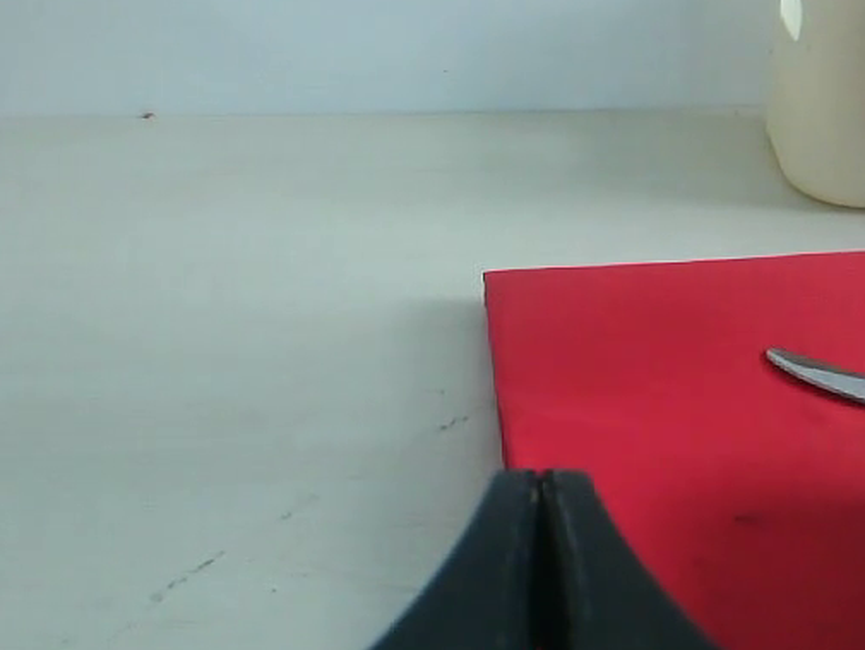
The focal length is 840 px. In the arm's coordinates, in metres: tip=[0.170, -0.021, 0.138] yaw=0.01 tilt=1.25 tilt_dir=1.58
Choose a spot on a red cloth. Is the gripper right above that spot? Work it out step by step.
Red cloth: at (677, 378)
Where the gripper would land: below the image
Error right in the image ≈ 0.064 m
Error up in the image ≈ 0.199 m
Image right, in the arm's axes = (cos(yaw), sin(yaw)) = (cos(0.01), sin(0.01)) = (1.000, 0.010)
Image up, in the arm's axes = (-sin(yaw), cos(yaw)) = (-0.010, 1.000)
Move = error right · image right + error up · image up = 0.064 · (1.000, 0.010) + 0.199 · (-0.010, 1.000) = (0.062, 0.200) m
Target = tip + move = (0.170, -0.021) + (0.062, 0.200) = (0.232, 0.179) m
Distance to move = √(0.062² + 0.200²) = 0.209 m
Lined up (within 0.02 m)? 0.209 ≥ 0.02, so no
